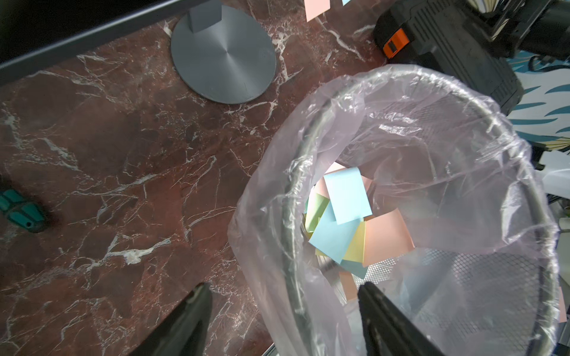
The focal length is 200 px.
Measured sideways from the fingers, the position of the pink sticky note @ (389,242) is 14.2 cm right.
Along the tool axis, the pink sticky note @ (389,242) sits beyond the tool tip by 14.0 cm.
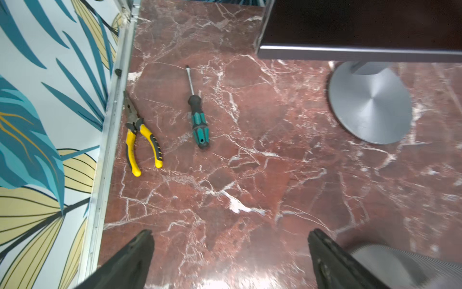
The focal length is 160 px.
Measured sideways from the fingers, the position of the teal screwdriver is 6.0 cm left.
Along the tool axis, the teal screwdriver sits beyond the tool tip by 22.8 cm.
